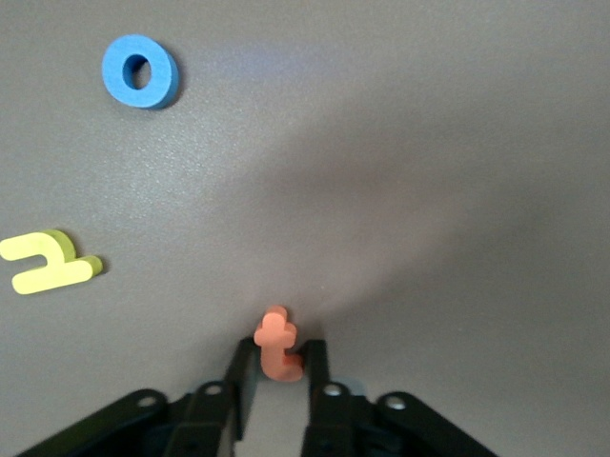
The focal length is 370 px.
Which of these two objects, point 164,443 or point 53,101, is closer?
point 164,443

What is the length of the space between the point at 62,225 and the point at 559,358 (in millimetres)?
213

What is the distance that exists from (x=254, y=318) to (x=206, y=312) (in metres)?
0.02

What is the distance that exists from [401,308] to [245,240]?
0.07m

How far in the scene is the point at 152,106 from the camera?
0.438 feet

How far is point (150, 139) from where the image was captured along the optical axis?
14.2 centimetres

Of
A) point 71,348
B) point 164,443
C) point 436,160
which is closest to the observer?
point 164,443

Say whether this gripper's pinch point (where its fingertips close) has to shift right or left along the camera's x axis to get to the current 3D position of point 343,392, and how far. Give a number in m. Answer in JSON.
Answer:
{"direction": "right", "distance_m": 0.022}

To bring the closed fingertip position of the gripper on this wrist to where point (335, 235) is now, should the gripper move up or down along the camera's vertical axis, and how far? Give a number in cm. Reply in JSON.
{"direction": "up", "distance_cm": 5.8}

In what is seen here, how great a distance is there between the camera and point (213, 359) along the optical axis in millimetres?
158

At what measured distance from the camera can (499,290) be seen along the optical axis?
0.485 ft

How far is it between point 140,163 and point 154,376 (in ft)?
0.30

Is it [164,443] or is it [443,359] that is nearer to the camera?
[164,443]

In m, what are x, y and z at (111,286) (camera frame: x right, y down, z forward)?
(-0.082, 0.024, 0.154)

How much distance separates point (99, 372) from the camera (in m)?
0.16

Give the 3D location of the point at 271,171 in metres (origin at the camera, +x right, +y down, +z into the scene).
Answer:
(-0.014, -0.023, 0.143)

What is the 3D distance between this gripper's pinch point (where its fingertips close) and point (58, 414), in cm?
10.6

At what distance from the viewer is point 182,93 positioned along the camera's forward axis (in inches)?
5.46

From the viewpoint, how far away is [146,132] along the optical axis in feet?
0.47

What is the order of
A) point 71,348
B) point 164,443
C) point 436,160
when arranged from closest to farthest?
1. point 164,443
2. point 436,160
3. point 71,348

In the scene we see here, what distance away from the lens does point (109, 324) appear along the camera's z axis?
0.16m

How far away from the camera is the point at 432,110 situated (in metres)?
0.14

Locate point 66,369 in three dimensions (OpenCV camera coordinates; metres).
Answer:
(-0.107, 0.062, 0.162)

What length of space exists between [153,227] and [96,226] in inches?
0.94

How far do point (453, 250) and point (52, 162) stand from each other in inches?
6.41

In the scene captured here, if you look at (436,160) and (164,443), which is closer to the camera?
(164,443)

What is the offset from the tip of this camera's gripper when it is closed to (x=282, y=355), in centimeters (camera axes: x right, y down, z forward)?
(0.1, -0.9, -1.6)
